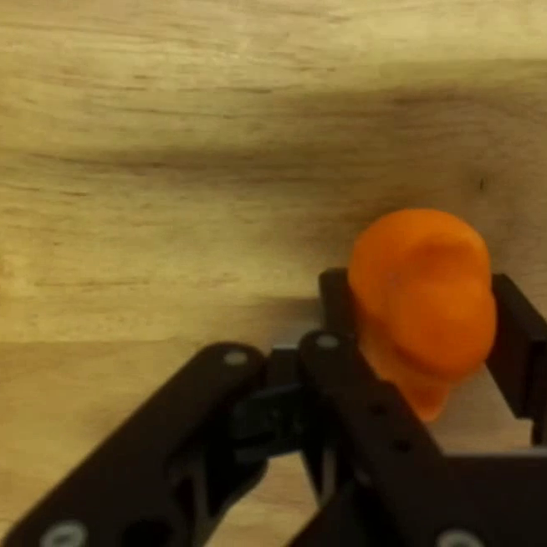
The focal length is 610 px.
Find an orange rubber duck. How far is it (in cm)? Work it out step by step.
Position in the image: (421, 255)
Opposite edges: (409, 209), (442, 409)
Span in pixels = √((442 − 409)² + (409 − 209)²) = 203 px
True span ≈ 5.0 cm
Distance = focal length × true span / span in pixels = 610 × 5.0 / 203 = 15.0 cm
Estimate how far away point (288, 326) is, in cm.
17.7
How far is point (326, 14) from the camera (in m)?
0.156
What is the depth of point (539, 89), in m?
0.160
